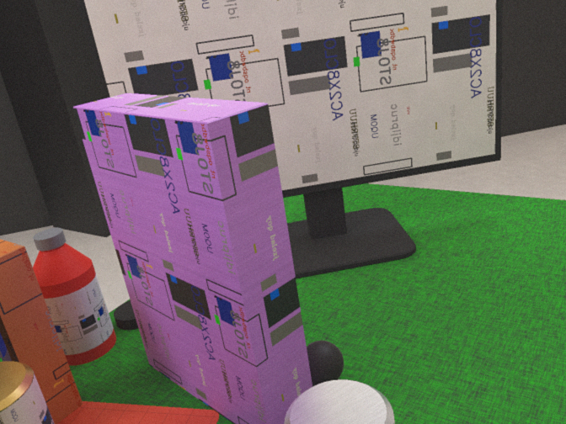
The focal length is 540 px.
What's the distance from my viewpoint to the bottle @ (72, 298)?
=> 0.593m
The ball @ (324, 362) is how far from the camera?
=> 0.504m
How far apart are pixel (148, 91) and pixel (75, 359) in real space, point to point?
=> 0.332m
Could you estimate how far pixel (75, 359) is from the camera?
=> 0.617m
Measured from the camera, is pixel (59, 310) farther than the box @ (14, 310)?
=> yes
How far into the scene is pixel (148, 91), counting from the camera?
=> 0.693m
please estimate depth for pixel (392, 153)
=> 0.757m
